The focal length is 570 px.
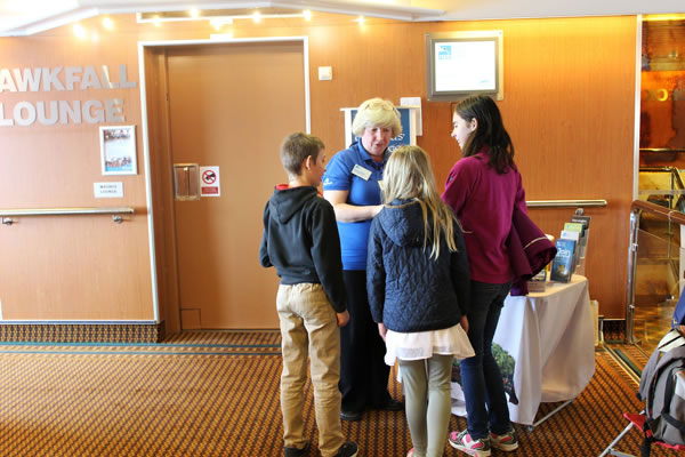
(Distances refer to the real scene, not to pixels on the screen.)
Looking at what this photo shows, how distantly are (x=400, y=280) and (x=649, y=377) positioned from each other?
3.18 feet

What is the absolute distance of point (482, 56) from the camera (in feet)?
12.6

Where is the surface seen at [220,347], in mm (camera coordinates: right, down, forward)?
(-882, 866, 4129)

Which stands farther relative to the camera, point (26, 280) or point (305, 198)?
point (26, 280)

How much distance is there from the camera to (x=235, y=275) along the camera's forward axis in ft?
14.6

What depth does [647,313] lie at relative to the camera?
12.3 ft

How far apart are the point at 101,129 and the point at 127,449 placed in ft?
7.88

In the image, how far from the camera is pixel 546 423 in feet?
9.36

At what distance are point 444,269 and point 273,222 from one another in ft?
2.43

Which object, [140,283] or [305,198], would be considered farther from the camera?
[140,283]

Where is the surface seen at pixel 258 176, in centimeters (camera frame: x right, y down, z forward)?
(-64, -39, 432)

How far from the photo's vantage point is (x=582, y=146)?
13.0 ft

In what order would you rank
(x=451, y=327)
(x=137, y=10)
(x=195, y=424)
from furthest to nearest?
(x=137, y=10) > (x=195, y=424) > (x=451, y=327)

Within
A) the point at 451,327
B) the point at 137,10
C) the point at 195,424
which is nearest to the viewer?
the point at 451,327

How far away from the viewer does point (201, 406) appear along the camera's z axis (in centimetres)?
316

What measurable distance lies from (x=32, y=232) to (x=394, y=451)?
3209mm

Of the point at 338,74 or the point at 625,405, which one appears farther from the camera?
the point at 338,74

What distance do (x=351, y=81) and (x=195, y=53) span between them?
120 cm

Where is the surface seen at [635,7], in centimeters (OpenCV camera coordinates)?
(194, -146, 377)

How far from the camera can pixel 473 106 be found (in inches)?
92.0

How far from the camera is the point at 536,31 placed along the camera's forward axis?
12.7 ft

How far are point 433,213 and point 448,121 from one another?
6.72 ft

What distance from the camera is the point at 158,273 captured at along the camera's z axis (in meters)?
4.29
